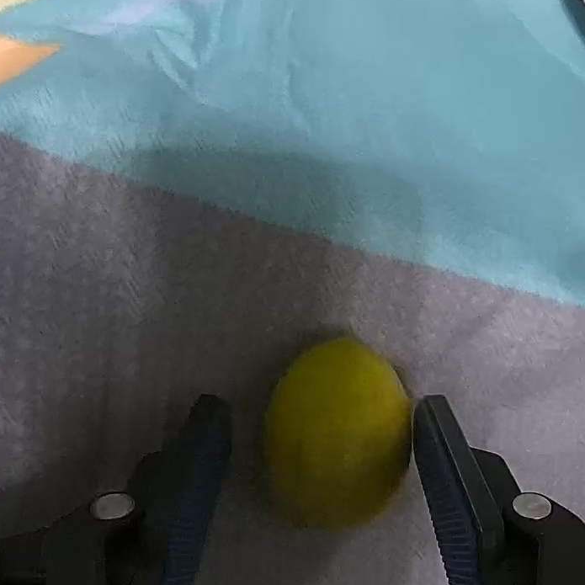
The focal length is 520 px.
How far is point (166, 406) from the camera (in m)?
0.11
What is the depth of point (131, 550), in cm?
6.9
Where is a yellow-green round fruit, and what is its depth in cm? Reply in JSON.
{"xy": [336, 421], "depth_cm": 10.6}
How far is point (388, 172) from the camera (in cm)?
15.6
